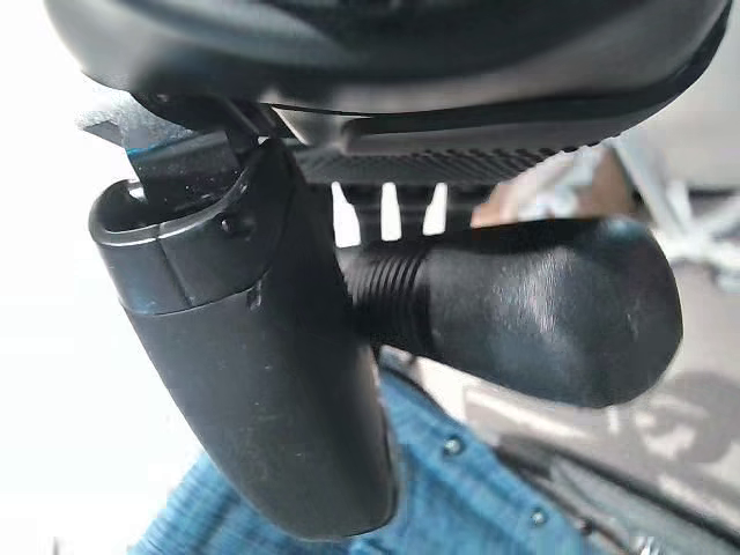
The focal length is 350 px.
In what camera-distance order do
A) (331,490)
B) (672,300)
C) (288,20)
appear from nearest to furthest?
1. (288,20)
2. (672,300)
3. (331,490)

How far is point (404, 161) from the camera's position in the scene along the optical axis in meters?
0.076

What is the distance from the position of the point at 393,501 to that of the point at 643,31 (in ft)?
0.359

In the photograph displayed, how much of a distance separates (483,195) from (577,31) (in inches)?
2.89

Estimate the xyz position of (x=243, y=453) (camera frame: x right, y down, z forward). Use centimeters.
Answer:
(-2.6, 3.5, 7.5)

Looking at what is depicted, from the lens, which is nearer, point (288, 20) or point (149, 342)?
point (288, 20)

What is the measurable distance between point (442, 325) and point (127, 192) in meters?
0.063

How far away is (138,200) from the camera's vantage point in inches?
2.37

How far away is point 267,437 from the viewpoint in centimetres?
7.3

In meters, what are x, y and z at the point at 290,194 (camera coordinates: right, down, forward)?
(-0.015, -0.018, 0.067)

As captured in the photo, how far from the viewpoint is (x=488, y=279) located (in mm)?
68

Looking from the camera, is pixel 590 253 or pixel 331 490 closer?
pixel 590 253

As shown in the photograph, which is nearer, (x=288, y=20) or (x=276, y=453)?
(x=288, y=20)

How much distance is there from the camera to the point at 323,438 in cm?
7.7

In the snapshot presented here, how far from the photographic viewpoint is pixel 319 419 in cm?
7.5

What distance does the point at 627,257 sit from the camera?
0.197ft

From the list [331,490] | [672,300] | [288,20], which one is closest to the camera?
[288,20]

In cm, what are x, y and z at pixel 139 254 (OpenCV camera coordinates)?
(-3.6, -0.5, 5.5)

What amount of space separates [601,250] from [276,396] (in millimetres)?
66

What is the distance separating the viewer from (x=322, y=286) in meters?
0.071

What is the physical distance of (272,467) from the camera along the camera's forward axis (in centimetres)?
7.7

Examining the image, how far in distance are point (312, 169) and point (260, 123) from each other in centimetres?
3.0

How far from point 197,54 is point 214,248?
1.05 inches
